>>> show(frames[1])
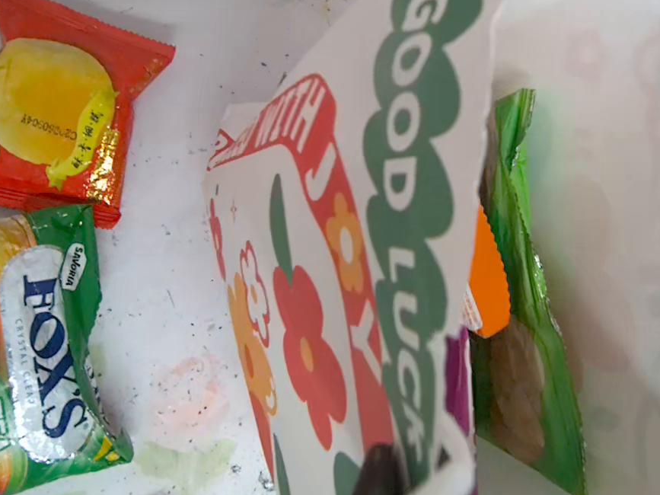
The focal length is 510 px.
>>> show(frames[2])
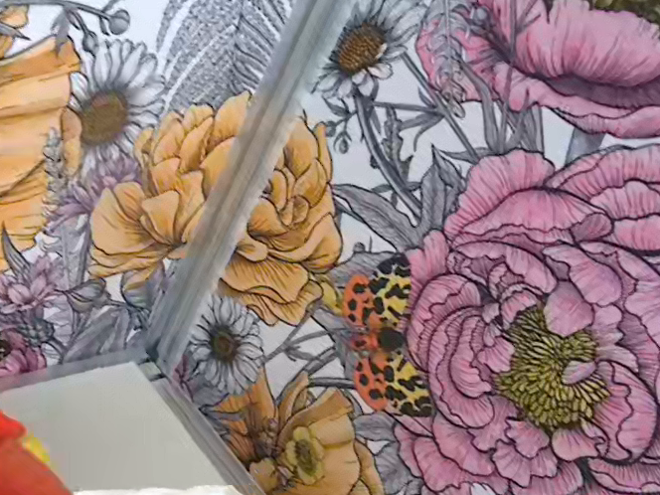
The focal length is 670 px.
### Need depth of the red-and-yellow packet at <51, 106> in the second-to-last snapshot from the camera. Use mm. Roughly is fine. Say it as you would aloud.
two hundred eighty-two millimetres

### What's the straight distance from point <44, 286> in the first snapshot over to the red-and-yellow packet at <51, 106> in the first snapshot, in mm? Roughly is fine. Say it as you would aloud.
eighty-five millimetres

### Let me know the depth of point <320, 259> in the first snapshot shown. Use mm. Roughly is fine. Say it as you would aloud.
one hundred twenty millimetres

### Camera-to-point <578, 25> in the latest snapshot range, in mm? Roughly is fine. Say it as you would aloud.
six hundred twenty millimetres

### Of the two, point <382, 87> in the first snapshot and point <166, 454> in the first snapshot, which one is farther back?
point <166, 454> in the first snapshot

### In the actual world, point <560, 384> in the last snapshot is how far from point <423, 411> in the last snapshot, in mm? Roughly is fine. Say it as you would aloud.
one hundred thirty-three millimetres

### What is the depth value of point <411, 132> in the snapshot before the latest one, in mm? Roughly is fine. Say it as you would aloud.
eighty millimetres

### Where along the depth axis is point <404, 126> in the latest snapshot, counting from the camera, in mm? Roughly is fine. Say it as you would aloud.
seven hundred three millimetres

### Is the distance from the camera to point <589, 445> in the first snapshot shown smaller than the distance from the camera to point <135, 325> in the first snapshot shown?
yes

